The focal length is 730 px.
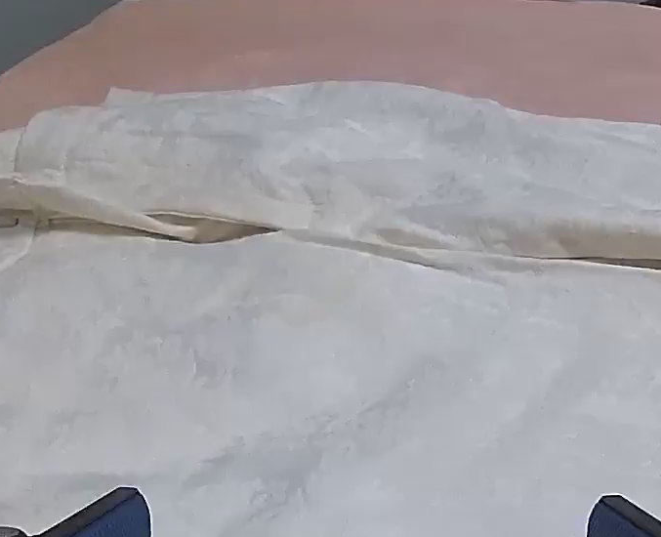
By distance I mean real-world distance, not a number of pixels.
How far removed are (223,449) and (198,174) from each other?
16.7 cm

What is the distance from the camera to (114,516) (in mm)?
122

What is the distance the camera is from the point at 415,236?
0.32 metres

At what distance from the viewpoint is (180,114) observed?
402mm

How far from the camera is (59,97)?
0.49 m

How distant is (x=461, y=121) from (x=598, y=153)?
0.08 meters

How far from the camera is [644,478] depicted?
20.8 cm

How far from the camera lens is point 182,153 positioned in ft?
1.21

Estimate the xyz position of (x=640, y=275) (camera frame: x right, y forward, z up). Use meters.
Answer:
(0.132, 0.293, -0.002)

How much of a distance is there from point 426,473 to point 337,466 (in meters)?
0.03

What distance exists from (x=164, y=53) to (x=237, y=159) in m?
0.25

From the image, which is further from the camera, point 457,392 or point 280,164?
point 280,164

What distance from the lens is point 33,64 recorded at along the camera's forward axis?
55.7 cm

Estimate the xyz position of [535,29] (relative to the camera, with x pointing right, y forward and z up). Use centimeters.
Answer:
(17.9, 60.9, 21.6)

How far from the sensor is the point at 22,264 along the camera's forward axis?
31.7cm

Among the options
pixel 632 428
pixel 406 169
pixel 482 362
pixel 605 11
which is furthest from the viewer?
pixel 605 11

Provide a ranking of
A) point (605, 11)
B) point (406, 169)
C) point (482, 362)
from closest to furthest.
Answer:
point (482, 362)
point (406, 169)
point (605, 11)

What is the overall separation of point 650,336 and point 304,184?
172 millimetres

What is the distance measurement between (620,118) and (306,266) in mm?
260

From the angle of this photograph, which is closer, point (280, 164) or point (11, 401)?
point (11, 401)

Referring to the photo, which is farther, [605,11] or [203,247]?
[605,11]

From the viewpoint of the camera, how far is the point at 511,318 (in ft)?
0.90

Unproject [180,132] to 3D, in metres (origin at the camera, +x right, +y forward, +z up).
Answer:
(-0.081, 0.381, 0.073)
